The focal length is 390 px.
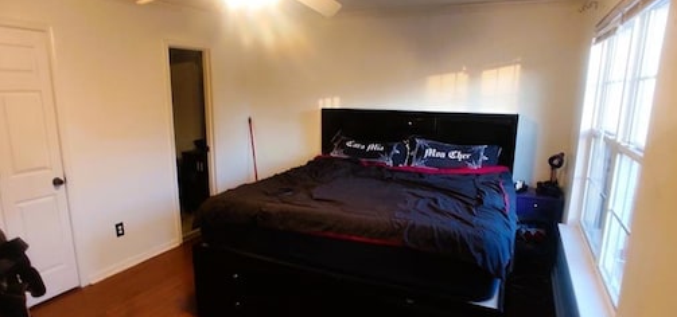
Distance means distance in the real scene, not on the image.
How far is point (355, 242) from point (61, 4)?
2.56m

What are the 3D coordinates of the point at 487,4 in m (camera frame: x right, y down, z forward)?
(1.27, -1.30, 3.40)

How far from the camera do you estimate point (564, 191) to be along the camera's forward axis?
3084mm

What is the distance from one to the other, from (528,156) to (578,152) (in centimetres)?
81

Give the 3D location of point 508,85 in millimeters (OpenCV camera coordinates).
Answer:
(1473, -632, 3435)

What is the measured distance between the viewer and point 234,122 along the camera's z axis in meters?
4.28

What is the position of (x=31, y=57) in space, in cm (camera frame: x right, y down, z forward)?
(-199, -66, 262)

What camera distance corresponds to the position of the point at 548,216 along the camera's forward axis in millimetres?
3028

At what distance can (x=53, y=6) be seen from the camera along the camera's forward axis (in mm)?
2704

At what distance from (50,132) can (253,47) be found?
220 centimetres

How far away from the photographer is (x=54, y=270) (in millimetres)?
2827

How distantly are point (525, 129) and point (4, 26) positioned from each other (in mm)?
3833

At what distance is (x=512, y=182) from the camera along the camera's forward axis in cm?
311

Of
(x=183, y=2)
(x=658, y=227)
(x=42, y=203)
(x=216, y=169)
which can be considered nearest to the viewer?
(x=658, y=227)

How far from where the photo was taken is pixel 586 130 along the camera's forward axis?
2.64 meters

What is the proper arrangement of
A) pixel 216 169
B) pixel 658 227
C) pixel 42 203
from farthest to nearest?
pixel 216 169, pixel 42 203, pixel 658 227

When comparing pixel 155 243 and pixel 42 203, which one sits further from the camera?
pixel 155 243

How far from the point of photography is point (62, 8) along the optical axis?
275cm

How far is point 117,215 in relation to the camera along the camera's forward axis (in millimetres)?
3245

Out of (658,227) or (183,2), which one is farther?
(183,2)

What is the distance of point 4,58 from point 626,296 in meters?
3.37

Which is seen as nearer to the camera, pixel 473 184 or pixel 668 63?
pixel 668 63

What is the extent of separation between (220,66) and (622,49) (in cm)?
332
